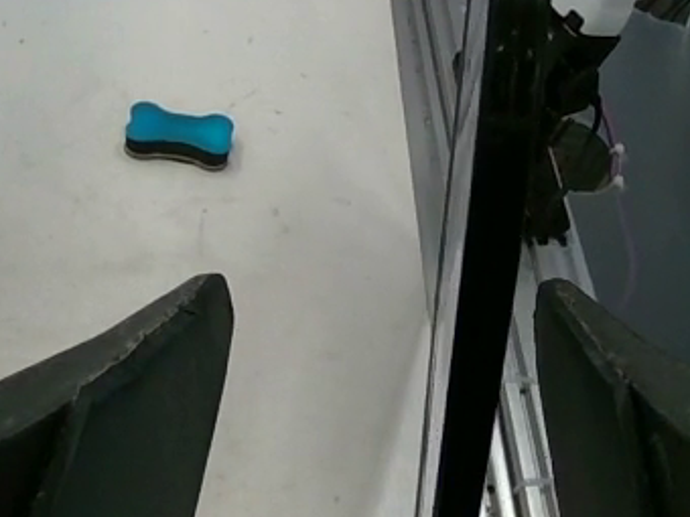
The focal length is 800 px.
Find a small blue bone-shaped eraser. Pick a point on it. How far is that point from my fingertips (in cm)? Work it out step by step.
Where the fingertips would meet: pixel (378, 294), depth ≈ 14.9 cm
Small blue bone-shaped eraser: pixel (159, 134), depth ≈ 55.2 cm
Forward = object depth - fingertip depth = 55.2 - 14.9 = 40.3 cm
Right of the fingertips ≈ -16.6 cm
Down from the fingertips ≈ -6.5 cm
Straight-line distance = sqrt(forward^2 + right^2 + down^2) = sqrt(40.3^2 + (-16.6)^2 + (-6.5)^2) = 44.1 cm
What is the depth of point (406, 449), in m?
0.482
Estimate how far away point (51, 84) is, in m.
0.578
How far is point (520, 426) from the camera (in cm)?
52.0
